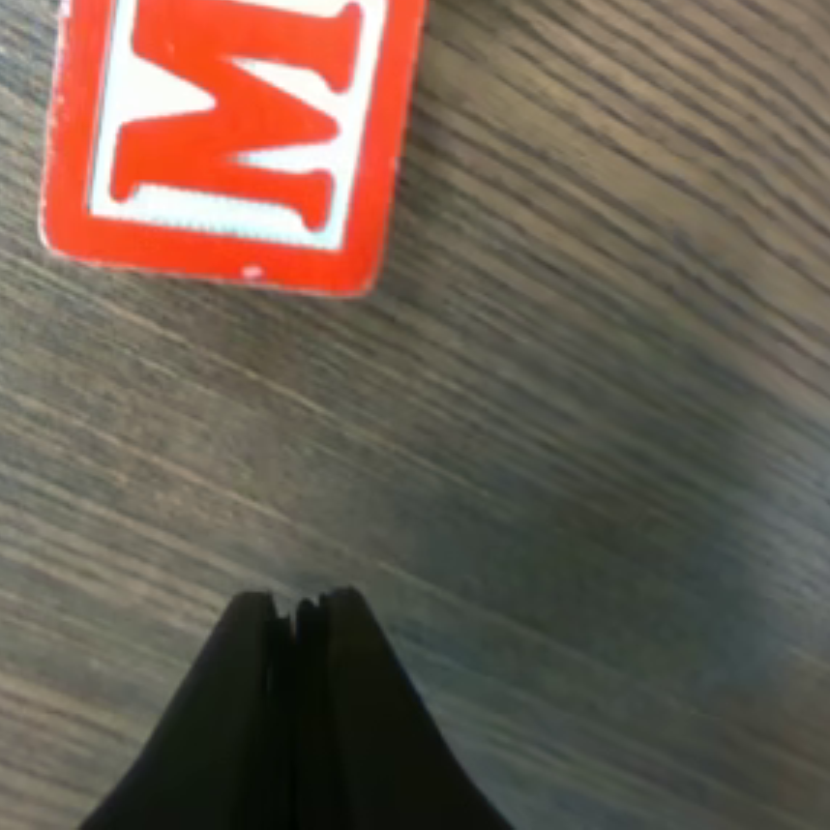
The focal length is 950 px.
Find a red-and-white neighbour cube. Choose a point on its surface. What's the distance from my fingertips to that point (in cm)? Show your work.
Where the fingertips would meet: pixel (295, 642), depth ≈ 9.5 cm
Red-and-white neighbour cube: pixel (239, 30), depth ≈ 7.9 cm
Forward = object depth - fingertip depth = 7.9 - 9.5 = -1.6 cm
Right of the fingertips ≈ -0.5 cm
Down from the fingertips ≈ -5.7 cm
Total distance = √(forward² + right² + down²) = √((-1.6)² + (-0.5)² + (-5.7)²) = 5.9 cm
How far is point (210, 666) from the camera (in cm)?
7.5
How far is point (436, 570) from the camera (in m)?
0.13
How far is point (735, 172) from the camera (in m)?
0.12
